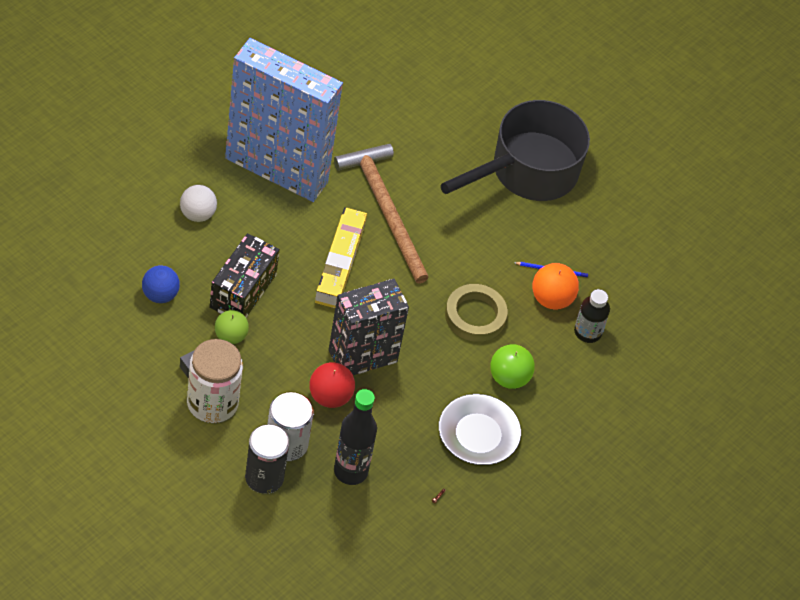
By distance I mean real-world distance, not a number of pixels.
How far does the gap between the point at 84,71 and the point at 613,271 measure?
107.0 centimetres

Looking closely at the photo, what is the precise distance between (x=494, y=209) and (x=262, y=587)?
2.999ft

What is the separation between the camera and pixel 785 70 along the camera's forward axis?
15.281 feet

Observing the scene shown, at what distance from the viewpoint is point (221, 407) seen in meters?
3.988

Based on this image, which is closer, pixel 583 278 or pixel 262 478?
pixel 262 478

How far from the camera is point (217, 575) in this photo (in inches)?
152.08

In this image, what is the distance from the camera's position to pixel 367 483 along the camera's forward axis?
13.115ft

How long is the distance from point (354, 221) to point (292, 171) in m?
0.149

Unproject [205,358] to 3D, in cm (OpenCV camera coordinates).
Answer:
(-32.7, 9.8, 393.9)

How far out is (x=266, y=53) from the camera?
414.6 centimetres

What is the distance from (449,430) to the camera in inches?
160.05

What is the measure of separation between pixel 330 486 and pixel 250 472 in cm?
14.8

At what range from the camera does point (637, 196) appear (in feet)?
14.529

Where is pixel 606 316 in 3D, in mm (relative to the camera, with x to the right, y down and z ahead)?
(367, 29, 4165)

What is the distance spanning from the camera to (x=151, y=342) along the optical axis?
13.489 ft

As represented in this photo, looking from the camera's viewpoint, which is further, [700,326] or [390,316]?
[700,326]
